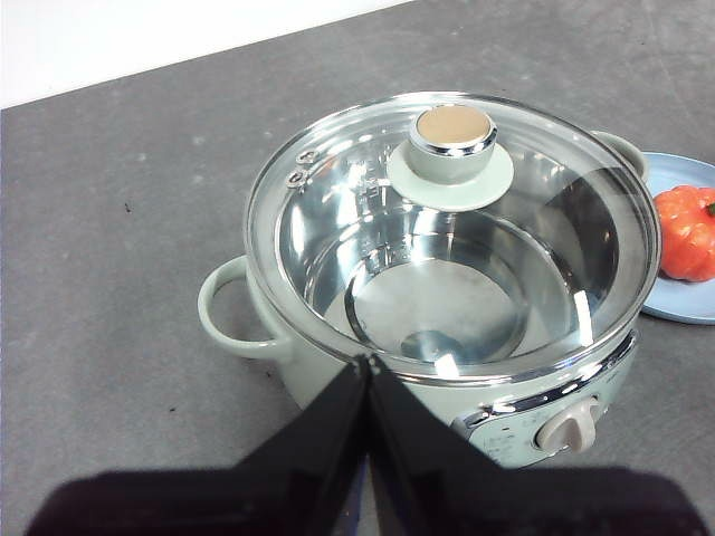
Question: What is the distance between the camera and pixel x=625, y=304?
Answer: 255 millimeters

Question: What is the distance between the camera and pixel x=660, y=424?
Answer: 356 millimeters

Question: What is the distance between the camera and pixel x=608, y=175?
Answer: 314 millimeters

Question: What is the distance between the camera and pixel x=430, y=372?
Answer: 233 millimeters

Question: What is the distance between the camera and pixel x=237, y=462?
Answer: 355 millimeters

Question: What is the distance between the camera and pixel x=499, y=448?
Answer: 267 millimeters

